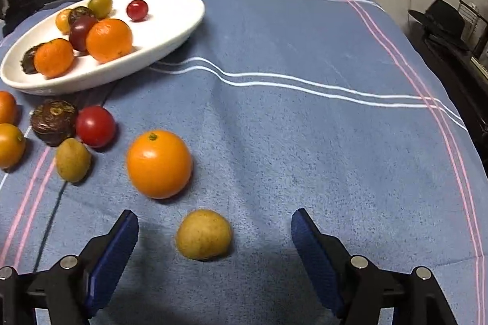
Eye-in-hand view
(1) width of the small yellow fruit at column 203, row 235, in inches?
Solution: Maybe 1.1 in.
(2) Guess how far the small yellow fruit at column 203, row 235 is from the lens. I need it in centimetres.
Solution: That's 11.1 cm.
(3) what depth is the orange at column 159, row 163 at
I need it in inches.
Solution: The orange at column 159, row 163 sits about 4.8 in away.
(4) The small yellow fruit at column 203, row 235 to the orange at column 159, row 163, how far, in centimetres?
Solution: roughly 4.2 cm
